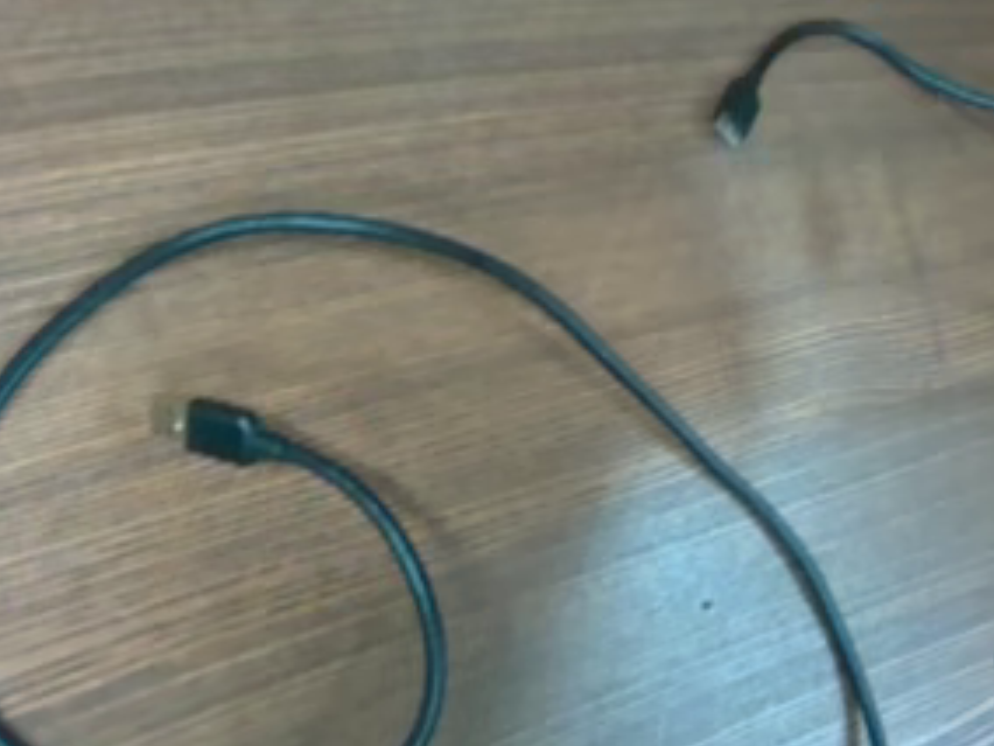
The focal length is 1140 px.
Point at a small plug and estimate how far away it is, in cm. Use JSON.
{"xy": [222, 432], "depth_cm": 31.6}
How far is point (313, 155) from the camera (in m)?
0.36
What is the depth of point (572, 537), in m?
0.37
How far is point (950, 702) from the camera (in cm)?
42.5
